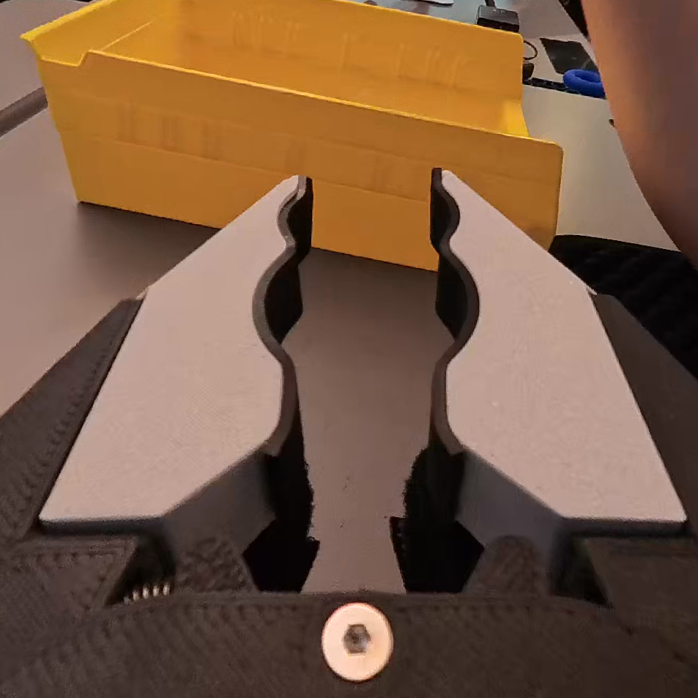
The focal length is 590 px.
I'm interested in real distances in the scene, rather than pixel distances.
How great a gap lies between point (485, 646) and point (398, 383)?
237 millimetres

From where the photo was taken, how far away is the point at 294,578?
0.733ft

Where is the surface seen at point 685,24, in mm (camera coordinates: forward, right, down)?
(255, 166, -158)

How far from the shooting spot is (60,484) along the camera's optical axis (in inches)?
2.88

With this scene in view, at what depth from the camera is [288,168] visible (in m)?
0.311

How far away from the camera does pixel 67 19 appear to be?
0.309 metres

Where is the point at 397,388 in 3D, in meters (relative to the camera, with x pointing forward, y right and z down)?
(0.290, 0.024, 0.016)

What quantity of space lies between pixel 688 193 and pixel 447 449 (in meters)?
0.298

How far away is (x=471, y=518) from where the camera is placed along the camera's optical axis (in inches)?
3.07

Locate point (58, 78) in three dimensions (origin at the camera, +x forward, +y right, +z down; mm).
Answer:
(292, -151, -142)

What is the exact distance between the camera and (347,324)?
315mm

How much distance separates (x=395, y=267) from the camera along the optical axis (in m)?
0.356

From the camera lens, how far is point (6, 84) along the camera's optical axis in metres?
0.462

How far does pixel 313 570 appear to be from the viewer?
0.226m

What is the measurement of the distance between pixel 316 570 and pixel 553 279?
0.163 metres
